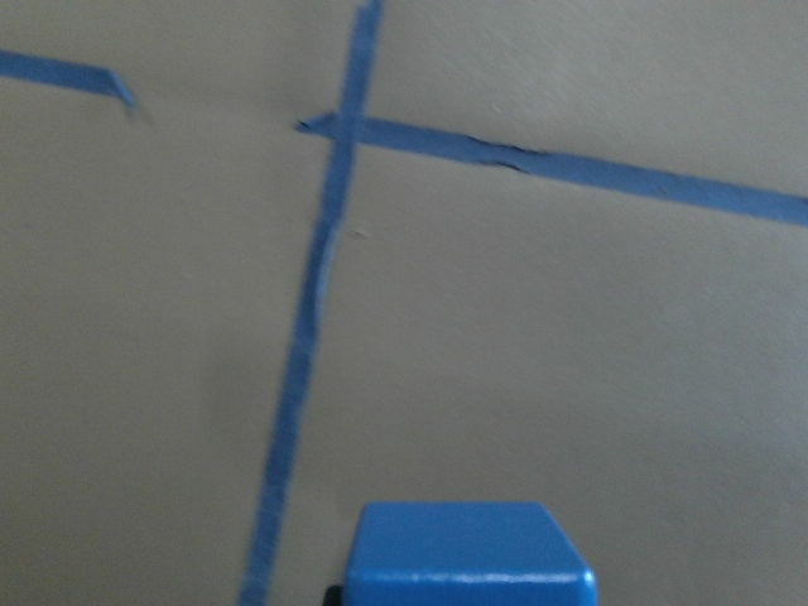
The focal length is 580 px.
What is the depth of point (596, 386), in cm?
20.5
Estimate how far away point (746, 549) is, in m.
0.199
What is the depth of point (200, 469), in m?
0.209
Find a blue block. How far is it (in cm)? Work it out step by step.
Pixel: (419, 554)
Edges: (351, 554), (577, 554)
Apparent span = 577 - 351 = 226 px
Actual span ≈ 4.7 cm
Depth = focal length · actual span / apparent span = 580 · 4.7 / 226 = 12.1 cm
